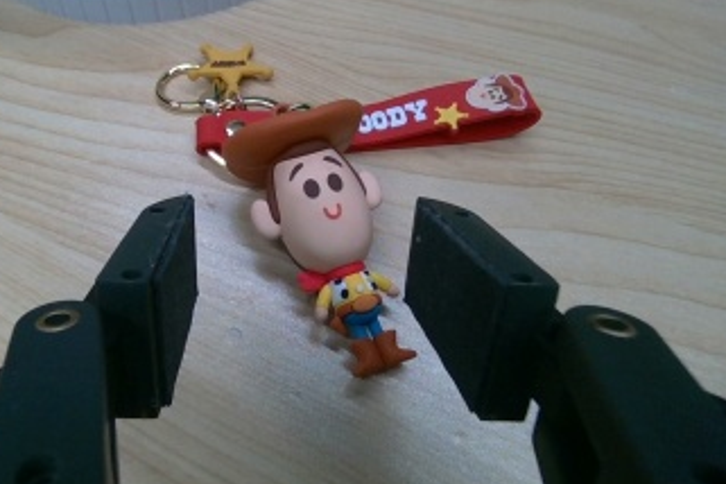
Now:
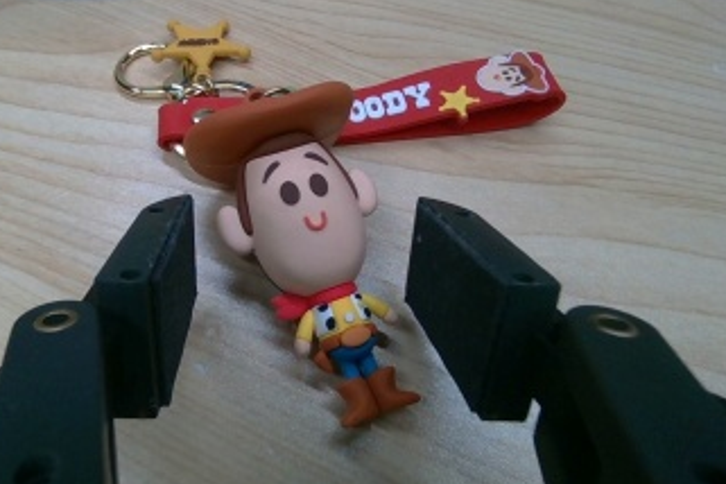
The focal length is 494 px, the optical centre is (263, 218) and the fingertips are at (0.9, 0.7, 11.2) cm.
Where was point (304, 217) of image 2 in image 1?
[323, 207]
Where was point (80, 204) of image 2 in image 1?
[131, 200]
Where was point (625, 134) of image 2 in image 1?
[592, 145]
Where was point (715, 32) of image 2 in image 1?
[674, 59]
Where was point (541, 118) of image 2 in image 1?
[520, 131]
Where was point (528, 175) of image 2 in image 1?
[509, 178]
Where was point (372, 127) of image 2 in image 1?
[377, 137]
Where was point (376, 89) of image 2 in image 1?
[381, 105]
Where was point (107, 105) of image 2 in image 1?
[150, 116]
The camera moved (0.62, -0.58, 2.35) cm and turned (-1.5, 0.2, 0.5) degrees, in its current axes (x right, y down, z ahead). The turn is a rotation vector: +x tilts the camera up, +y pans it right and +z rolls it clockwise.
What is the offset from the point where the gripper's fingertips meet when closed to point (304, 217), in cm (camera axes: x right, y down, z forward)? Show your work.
Match in image 1: (323, 207)
Lens distortion: small
Without the rotation = (323, 207) rotated by (1.5, -0.2, -0.5) degrees = (321, 194)
Disparity in y = 194 − 217 = -23 px
Pixels from centre = 194 − 218 = -24 px
Depth = (focal length × move down − pixels from centre × move ahead) / disparity = (494 × (-0.58) − (-24) × 2.35) / (-23) = (-286.52 − (-56.4)) / (-23) = -230.12 / (-23) = 10.0 cm
Right of the camera = (x − centre x) × depth / focal length = (304 − 263) × 10.0 / 494 = 0.8 cm
Down from the camera = (y − centre y) × depth / focal length = (217 − 218) × 10.0 / 494 = 0.0 cm
From the fingertips = (right, down, depth) − fingertips = (0.8, 0.0, 10.0) − (0.9, 0.7, 11.2) = (-0.1, -0.7, -1.2) cm
If I closed now, would that point be between the fingertips? maybe
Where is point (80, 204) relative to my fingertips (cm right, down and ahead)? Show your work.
Match in image 1: (131, 200)
Lens distortion: small
Without the rotation = (131, 200) rotated by (1.5, -0.2, -0.5) degrees = (129, 188)
Disparity in x = 129 − 80 = 49 px
Pixels from centre = 129 − 263 = -134 px
Depth = (focal length × move right − pixels from centre × move ahead) / disparity = (494 × 0.62 − (-134) × 2.35) / 49 = (306.28 − (-314.9)) / 49 = 621.18 / 49 = 12.7 cm
Right of the camera = (x − centre x) × depth / focal length = (80 − 263) × 12.7 / 494 = -4.7 cm
Down from the camera = (y − centre y) × depth / focal length = (204 − 218) × 12.7 / 494 = -0.4 cm
From the fingertips = (right, down, depth) − fingertips = (-4.7, -0.4, 12.7) − (0.9, 0.7, 11.2) = (-5.6, -1.1, 1.5) cm
If I closed now, would that point be between the fingertips? no
